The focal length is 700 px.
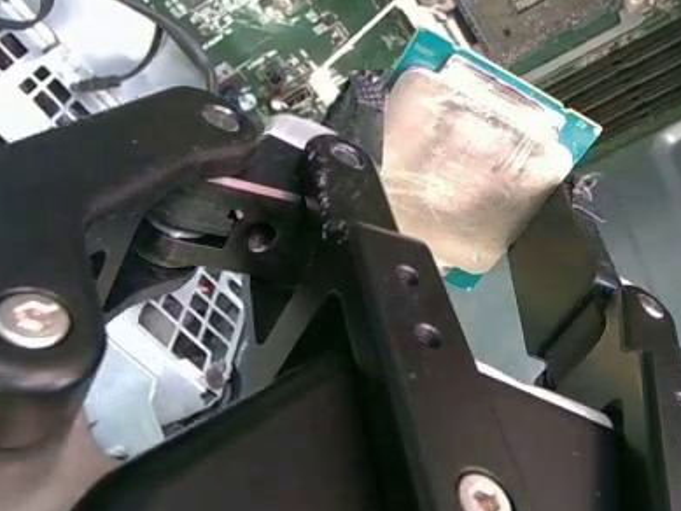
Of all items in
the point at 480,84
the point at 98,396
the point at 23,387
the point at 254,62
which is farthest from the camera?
the point at 98,396

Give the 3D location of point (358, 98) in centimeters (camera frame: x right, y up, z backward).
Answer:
(0.3, 3.0, -13.2)

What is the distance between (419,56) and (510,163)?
3.0cm

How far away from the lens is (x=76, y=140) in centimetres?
8.7

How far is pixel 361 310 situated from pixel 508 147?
73 millimetres

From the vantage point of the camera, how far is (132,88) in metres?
0.339

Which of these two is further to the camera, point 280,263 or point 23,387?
point 280,263

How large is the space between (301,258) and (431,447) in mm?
52

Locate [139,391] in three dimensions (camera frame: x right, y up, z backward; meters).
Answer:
(-0.091, -0.061, -0.332)

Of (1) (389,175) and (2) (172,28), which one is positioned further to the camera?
(2) (172,28)

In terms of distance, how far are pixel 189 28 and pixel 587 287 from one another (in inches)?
9.28

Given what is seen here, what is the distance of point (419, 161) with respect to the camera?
0.144m

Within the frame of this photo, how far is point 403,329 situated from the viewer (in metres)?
0.078

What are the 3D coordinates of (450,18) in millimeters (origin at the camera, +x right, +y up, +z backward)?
(45, 98, -278)

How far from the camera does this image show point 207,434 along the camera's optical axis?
0.219 feet

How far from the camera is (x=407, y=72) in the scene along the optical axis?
0.439ft

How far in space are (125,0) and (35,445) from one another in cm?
26.1

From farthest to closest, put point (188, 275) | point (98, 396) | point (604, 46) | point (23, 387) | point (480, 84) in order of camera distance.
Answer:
1. point (98, 396)
2. point (604, 46)
3. point (480, 84)
4. point (188, 275)
5. point (23, 387)

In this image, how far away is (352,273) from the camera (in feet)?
0.280

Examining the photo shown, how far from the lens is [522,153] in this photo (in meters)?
0.141

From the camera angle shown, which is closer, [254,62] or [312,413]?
[312,413]

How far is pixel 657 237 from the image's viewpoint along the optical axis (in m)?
0.266

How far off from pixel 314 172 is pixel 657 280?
7.48 inches
